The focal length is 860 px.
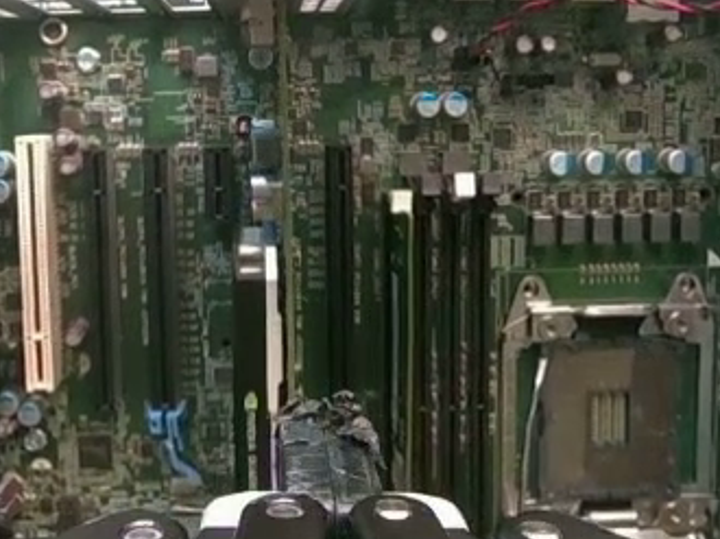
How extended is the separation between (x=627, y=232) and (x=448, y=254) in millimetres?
62

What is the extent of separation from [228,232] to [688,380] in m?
0.173

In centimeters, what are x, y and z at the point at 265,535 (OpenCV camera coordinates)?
(-1.2, 3.2, 10.7)

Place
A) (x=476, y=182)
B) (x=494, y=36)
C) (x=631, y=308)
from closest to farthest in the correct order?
(x=494, y=36), (x=476, y=182), (x=631, y=308)

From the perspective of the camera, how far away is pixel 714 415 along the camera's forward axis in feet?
1.072

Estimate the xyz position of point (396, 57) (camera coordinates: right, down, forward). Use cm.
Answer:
(1.2, -7.2, 29.0)

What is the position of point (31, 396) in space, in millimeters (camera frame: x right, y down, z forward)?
(-114, 44, 295)

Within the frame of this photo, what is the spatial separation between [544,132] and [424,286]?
0.068 m

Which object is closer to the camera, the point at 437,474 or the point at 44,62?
the point at 44,62

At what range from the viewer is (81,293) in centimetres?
29.3

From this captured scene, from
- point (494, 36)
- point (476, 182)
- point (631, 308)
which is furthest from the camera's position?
point (631, 308)

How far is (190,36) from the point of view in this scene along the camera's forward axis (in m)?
0.282

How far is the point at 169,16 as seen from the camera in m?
0.279

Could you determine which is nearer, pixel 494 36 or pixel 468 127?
pixel 494 36

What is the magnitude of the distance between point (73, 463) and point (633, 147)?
226 mm

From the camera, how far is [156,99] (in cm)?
28.4

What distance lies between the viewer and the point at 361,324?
0.304 meters

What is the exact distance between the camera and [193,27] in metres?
0.281

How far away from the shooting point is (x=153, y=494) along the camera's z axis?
0.309 m

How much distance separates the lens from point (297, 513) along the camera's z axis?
0.116m

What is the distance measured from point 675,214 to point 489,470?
0.111 meters

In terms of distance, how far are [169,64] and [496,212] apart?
0.406 feet
